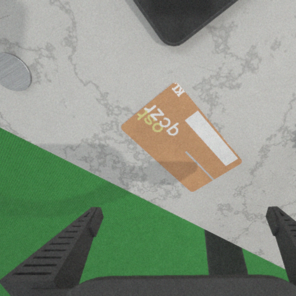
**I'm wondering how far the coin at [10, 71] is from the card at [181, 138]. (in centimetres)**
11.6 cm

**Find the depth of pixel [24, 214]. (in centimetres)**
129.3 cm

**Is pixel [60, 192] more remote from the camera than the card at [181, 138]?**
Yes

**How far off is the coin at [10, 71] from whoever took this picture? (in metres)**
0.155 m

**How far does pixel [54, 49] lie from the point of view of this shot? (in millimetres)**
145 mm

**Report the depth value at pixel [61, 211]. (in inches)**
49.4 in

